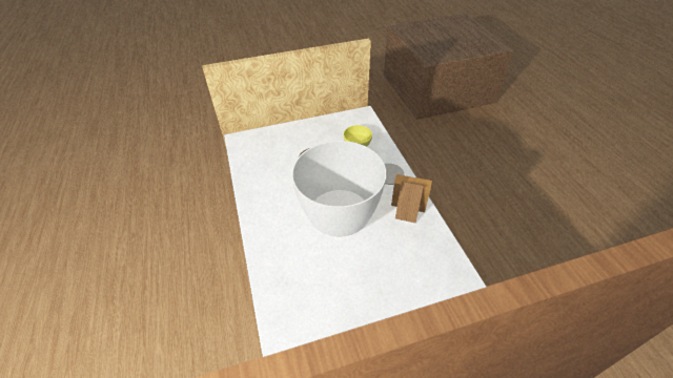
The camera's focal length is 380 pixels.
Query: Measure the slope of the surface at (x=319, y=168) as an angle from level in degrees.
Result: 79
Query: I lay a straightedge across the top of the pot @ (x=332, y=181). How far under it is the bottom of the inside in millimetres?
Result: 158
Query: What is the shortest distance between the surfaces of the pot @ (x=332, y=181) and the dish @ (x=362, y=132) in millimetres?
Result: 157
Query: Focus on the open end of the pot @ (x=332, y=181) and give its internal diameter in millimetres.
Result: 229
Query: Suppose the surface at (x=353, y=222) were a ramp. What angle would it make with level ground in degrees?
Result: 78
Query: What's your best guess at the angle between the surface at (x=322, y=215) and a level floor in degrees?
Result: 82
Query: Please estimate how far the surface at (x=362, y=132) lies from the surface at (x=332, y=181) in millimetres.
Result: 266
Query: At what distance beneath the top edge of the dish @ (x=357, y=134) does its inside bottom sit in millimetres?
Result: 32
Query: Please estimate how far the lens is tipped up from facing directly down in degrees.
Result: 43
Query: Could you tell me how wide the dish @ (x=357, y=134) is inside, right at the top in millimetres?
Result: 90
